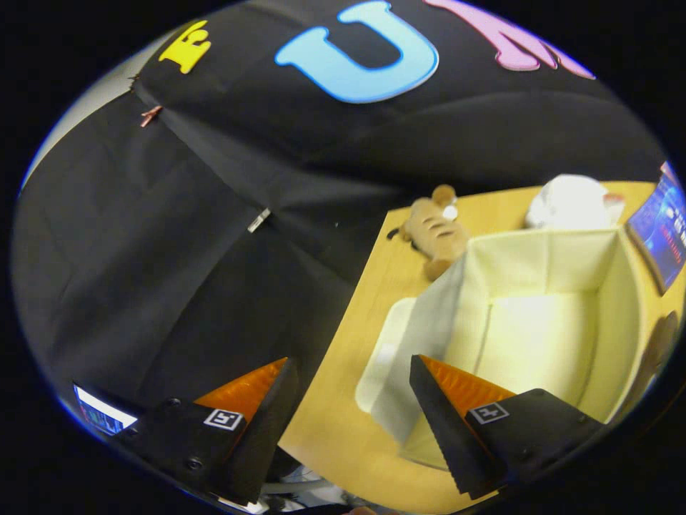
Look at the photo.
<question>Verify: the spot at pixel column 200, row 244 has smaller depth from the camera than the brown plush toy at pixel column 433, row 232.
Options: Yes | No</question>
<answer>No</answer>
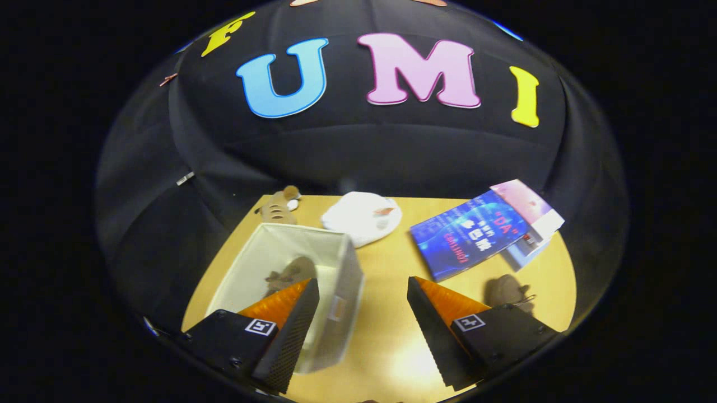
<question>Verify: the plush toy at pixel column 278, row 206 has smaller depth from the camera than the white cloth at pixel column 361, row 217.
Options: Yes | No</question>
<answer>No</answer>
